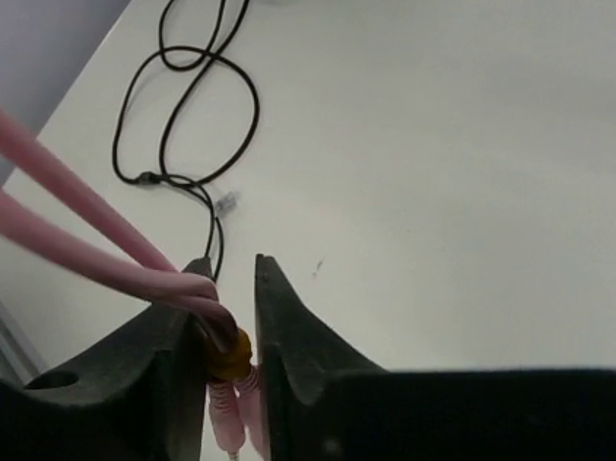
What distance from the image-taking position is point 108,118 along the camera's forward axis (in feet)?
1.884

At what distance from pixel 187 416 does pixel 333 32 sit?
16.38 inches

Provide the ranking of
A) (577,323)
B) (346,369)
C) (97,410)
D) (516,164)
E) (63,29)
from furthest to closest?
(63,29) > (516,164) > (577,323) > (346,369) > (97,410)

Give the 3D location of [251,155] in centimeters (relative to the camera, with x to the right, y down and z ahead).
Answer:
(-4.5, -6.0, 45.2)

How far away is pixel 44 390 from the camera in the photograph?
0.217 ft

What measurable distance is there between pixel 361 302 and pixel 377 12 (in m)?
0.233

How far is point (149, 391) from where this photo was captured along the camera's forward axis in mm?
71

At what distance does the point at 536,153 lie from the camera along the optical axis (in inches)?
13.33

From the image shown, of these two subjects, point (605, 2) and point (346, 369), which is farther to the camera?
point (605, 2)

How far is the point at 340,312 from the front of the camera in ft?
1.176

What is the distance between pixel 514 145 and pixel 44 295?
411mm

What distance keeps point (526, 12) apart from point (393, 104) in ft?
0.334

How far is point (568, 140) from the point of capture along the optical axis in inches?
13.08

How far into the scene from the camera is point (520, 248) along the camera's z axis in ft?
1.055

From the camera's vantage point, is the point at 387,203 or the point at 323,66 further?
the point at 323,66

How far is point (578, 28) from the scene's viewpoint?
1.172ft

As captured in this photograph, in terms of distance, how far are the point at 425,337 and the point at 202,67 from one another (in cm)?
33.5

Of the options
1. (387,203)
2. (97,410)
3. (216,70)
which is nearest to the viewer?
(97,410)

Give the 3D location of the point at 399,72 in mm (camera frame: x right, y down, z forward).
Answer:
(64, -113, 413)

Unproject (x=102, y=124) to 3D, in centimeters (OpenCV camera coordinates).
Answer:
(-21.3, -11.0, 57.7)

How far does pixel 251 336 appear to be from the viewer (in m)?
0.383

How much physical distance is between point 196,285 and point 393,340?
0.235m

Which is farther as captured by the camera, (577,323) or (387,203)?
(387,203)
